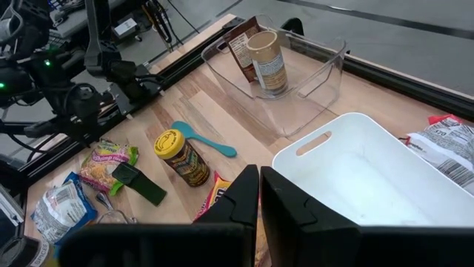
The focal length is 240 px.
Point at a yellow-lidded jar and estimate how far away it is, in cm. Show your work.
Pixel: (175, 150)
Opposite edges: (172, 168), (193, 147)
Size in the image = √((193 − 172)² + (168 − 147)²) = 30 px
Physical size ≈ 4.6 cm
Depth = focal length × physical size ÷ size in the image = 240 × 4.6 ÷ 30 = 36.8 cm
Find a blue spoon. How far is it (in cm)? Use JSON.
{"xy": [223, 147], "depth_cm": 46.3}
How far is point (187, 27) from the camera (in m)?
3.279
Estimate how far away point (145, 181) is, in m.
0.395
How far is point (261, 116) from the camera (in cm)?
46.5
